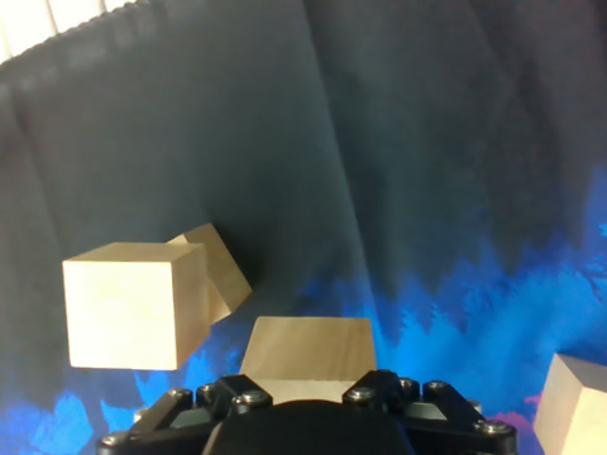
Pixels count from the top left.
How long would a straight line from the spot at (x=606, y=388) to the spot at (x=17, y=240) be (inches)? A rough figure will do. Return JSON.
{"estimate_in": 16}
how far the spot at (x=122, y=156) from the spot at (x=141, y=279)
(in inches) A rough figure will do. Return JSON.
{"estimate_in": 6}
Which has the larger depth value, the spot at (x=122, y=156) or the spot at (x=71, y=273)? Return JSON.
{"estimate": "spot at (x=122, y=156)"}
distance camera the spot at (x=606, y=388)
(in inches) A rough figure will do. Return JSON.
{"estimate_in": 14}
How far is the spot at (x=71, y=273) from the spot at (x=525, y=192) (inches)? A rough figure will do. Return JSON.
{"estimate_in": 11}
